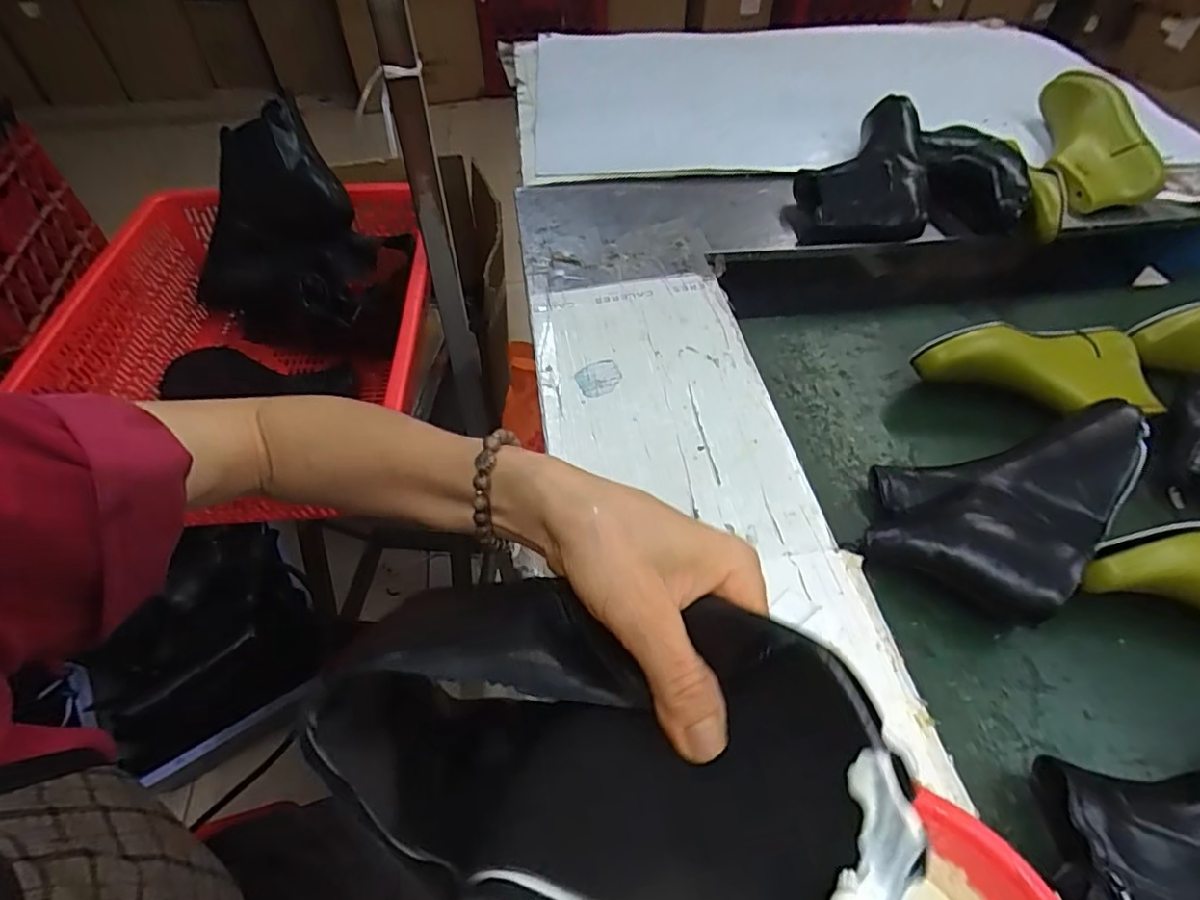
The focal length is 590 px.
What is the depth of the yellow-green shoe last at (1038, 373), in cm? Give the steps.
Edge pixels: (910, 362), (1145, 375)
Real size ~ 24.8 cm
Size in pixels = sqrt((1145 - 910)**2 + (375 - 362)**2) = 235 px
Depth = focal length * real size / size in pixels = 590 * 24.8 / 235 = 62.3 cm
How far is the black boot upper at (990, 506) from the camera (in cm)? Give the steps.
Edge pixels: (857, 548), (1145, 466)
Real size ~ 27.3 cm
Size in pixels = sqrt((1145 - 857)**2 + (548 - 466)**2) = 299 px
Depth = focal length * real size / size in pixels = 590 * 27.3 / 299 = 53.9 cm
